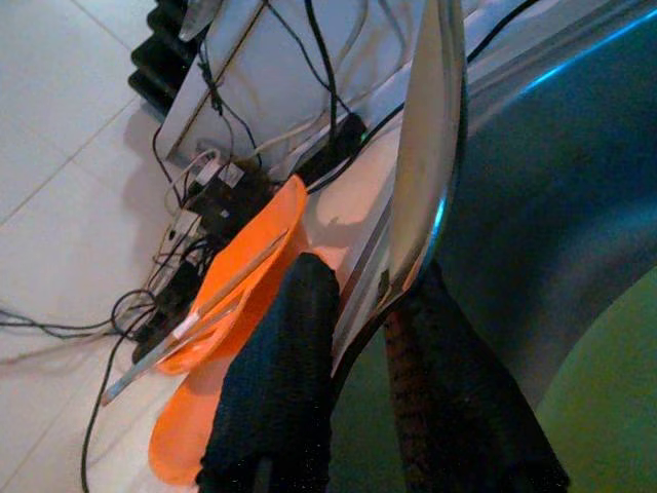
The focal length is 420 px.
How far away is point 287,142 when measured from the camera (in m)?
0.664

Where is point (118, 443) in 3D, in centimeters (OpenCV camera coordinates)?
(-27.6, 25.7, 53.9)

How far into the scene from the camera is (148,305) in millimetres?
812

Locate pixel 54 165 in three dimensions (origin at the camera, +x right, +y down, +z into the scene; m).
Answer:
(-0.523, -0.155, 0.781)

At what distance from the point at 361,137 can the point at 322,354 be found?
1.648 ft

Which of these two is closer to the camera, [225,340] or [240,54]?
[225,340]

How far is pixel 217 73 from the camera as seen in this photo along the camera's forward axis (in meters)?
0.575

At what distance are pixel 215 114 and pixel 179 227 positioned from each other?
8.36 inches

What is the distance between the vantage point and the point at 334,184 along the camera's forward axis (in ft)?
1.717

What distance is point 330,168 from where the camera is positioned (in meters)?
0.571

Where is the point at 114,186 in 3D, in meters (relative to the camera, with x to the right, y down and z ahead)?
(-0.434, -0.122, 0.828)

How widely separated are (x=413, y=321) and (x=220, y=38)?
55.9 cm

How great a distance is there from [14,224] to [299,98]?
0.568m

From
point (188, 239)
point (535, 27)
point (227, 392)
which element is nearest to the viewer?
point (227, 392)

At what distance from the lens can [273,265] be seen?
28.0 cm

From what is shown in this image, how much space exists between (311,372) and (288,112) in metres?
0.585

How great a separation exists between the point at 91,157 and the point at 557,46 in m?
0.822

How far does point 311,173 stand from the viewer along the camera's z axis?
0.592 m

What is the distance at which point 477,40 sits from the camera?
1.315 ft

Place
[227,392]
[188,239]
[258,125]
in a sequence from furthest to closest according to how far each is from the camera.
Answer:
[188,239] > [258,125] > [227,392]

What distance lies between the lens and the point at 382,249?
1.055 ft

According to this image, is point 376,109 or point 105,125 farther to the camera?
point 105,125
